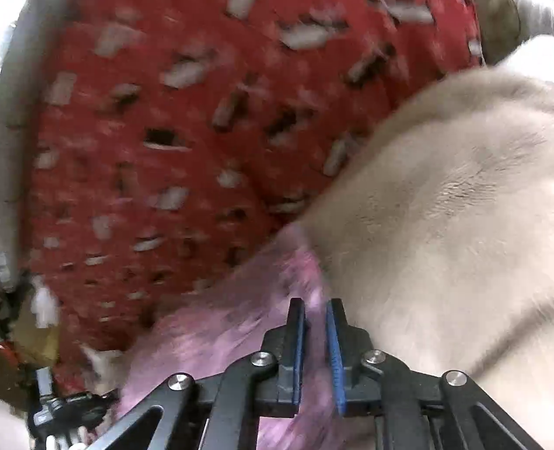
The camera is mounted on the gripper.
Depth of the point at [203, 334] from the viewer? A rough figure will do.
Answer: Its depth is about 19 cm.
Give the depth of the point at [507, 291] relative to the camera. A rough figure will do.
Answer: Maybe 6 cm.
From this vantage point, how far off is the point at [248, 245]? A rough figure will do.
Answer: Roughly 32 cm.
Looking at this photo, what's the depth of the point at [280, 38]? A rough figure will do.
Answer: Its depth is about 16 cm.
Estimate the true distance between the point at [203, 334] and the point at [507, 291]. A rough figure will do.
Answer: Straight line: 19 cm.
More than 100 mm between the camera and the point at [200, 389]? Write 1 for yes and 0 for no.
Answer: 0
